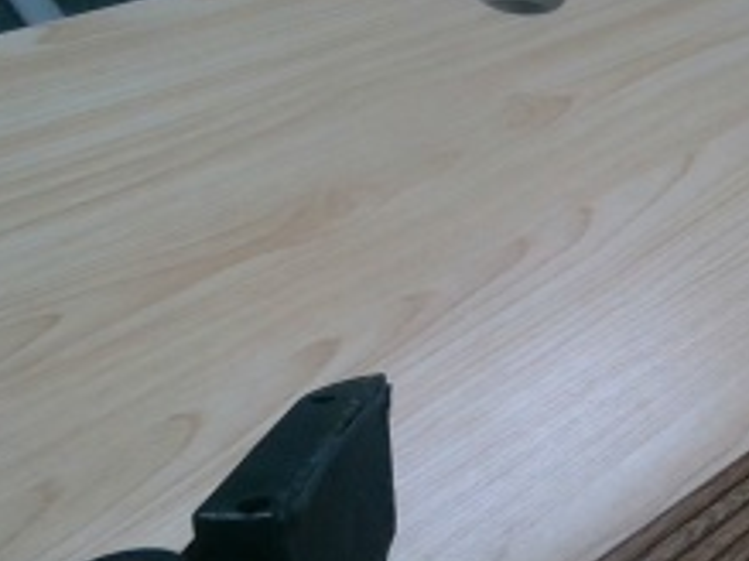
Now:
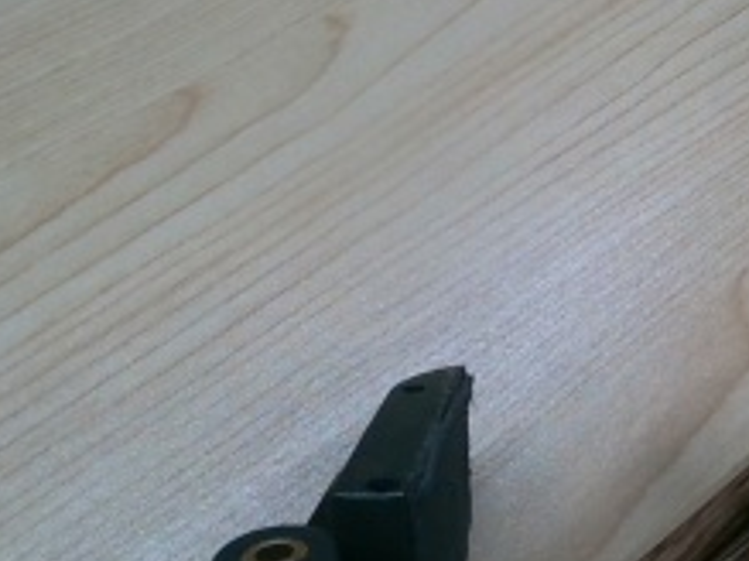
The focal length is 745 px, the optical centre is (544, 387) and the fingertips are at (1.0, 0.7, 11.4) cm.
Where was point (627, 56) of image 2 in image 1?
[731, 232]
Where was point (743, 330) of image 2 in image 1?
out of view
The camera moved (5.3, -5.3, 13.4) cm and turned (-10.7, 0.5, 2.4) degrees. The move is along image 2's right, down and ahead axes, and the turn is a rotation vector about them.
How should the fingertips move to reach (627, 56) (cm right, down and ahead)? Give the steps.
In image 1: (731, 232)
Lens distortion: small
Without the rotation = (731, 232) rotated by (10.7, -0.5, -2.4) degrees = (725, 71)
Parallax in x = 725 - 627 = 98 px
Pixels from centre = 725 - 544 = 181 px
Depth = (focal length · move right - pixels from centre · move ahead) / parallax = (745 · 5.3 - 181 · 13.4) / 98 = (3948.5 - 2425.4) / 98 = 1523.1 / 98 = 15.5 cm
Right of the camera = (x - centre x) · depth / focal length = (627 - 544) · 15.5 / 745 = 1.7 cm
Down from the camera = (y - centre y) · depth / focal length = (56 - 387) · 15.5 / 745 = -6.9 cm
Offset = (right, down, depth) - fingertips = (1.7, -6.9, 15.5) - (1.0, 0.7, 11.4) = (0.7, -7.6, 4.1) cm
If I closed now, would that point be between the fingertips? no
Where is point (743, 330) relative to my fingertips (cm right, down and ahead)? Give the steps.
In image 1: out of view, so can't triangulate
Depth ≈ 12.8 cm
Right of the camera = (x - centre x) · depth / focal length = (743 - 544) · 12.8 / 745 = 3.4 cm
Down from the camera = (y - centre y) · depth / focal length = (330 - 387) · 12.8 / 745 = -1.0 cm
Offset = (right, down, depth) - fingertips = (3.4, -1.0, 12.8) - (1.0, 0.7, 11.4) = (2.4, -1.7, 1.4) cm
If I closed now, would that point be between the fingertips? no
